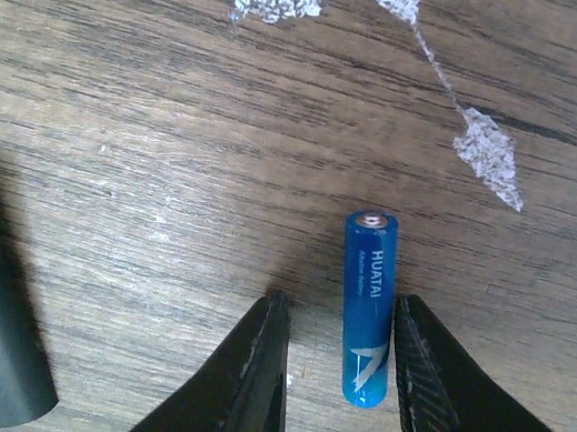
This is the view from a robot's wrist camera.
(1) Looking at this frame, how far are the fingertips from the blue battery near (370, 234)?
Solution: 2.5 cm
